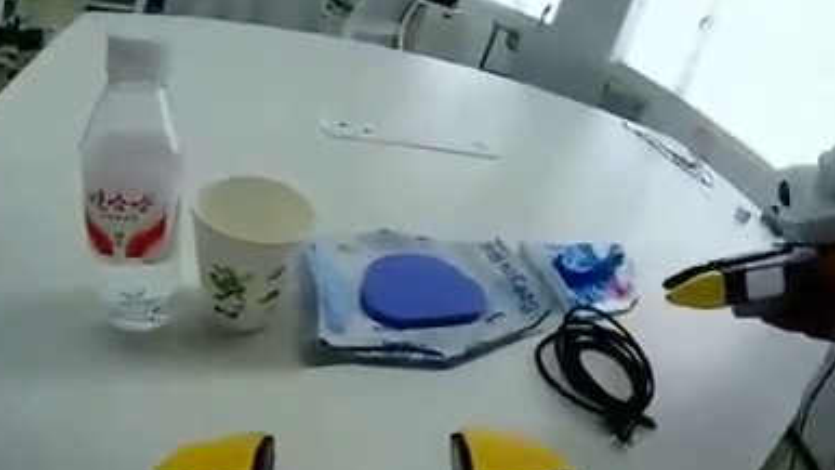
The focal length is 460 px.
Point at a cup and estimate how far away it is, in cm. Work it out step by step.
Location: (252, 219)
Endpoints: (212, 313), (267, 179)
Size in pixels = sqrt((267 - 212)^2 + (313 - 179)^2) = 145 px
True size: about 9.1 cm
Depth = focal length * true size / size in pixels = 460 * 9.1 / 145 = 28.9 cm
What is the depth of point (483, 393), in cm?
29.5
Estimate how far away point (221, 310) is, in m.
0.270
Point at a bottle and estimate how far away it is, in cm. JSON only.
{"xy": [130, 159], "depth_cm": 18.9}
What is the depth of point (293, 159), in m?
0.488
